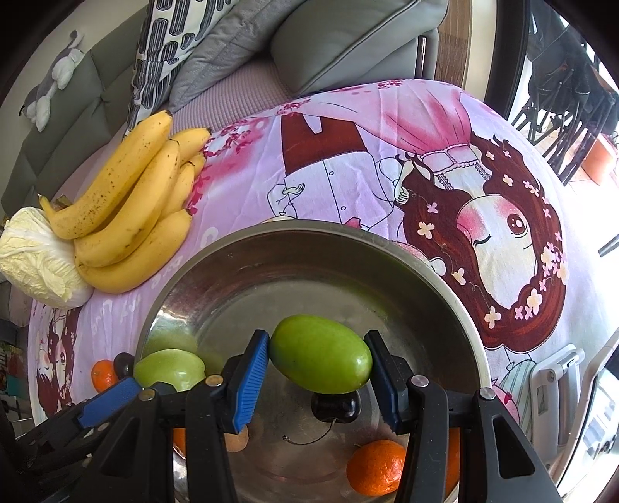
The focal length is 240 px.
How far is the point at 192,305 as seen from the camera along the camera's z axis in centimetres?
16.2

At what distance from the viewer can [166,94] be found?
0.335m

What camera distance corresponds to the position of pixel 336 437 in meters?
0.126

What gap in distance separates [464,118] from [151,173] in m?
0.332

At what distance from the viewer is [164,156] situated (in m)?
0.168

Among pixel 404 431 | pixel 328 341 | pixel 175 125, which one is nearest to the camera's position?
pixel 404 431

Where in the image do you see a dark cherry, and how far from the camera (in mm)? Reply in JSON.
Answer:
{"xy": [334, 406], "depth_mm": 115}

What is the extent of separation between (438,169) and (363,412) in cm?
20.0

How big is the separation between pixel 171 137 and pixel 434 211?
253mm

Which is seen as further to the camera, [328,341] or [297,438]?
[297,438]

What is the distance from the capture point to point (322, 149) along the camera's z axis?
0.698ft

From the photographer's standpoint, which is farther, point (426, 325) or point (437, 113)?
point (437, 113)

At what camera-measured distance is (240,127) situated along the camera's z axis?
0.878ft

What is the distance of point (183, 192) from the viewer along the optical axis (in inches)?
8.40

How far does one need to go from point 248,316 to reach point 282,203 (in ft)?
0.319

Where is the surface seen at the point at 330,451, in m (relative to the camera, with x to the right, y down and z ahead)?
(0.011, 0.116, 0.123)

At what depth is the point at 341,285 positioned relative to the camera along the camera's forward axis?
0.156 m

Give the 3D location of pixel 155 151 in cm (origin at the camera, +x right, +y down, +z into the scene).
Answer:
(-14.3, -11.0, 15.9)
